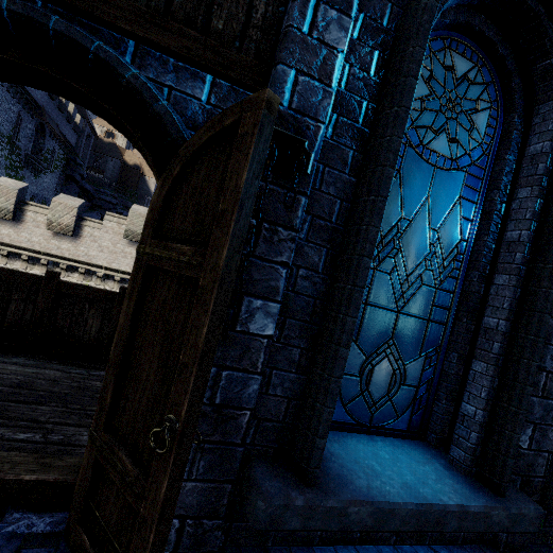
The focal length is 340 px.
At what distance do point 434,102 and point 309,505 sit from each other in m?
3.37

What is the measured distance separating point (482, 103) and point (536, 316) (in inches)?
80.2

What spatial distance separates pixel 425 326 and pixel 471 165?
1600mm

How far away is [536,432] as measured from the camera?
10.1 ft

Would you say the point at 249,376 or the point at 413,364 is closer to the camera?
the point at 249,376

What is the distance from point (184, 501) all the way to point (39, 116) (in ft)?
127

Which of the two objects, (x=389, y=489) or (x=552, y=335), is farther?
(x=552, y=335)

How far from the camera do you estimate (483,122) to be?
3283mm

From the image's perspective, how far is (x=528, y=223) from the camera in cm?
292

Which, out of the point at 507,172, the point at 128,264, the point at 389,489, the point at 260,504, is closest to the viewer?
the point at 260,504

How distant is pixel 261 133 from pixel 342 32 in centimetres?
128

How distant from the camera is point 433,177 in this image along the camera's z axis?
313cm

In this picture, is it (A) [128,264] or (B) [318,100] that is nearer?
(B) [318,100]

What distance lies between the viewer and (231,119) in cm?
170

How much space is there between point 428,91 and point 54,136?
4310cm

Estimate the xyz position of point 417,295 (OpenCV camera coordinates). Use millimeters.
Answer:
(1310, 183, 3148)

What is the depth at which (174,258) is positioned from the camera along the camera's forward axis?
1.79 metres

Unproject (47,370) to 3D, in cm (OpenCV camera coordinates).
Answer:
(-298, 124, 439)

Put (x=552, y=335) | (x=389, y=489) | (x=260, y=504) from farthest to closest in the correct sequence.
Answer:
(x=552, y=335) → (x=389, y=489) → (x=260, y=504)

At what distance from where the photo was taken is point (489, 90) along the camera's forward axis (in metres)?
3.28

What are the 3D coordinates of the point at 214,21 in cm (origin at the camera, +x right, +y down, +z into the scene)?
(-38, -158, 216)

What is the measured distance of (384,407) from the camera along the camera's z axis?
3099 millimetres

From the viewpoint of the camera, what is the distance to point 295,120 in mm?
2208
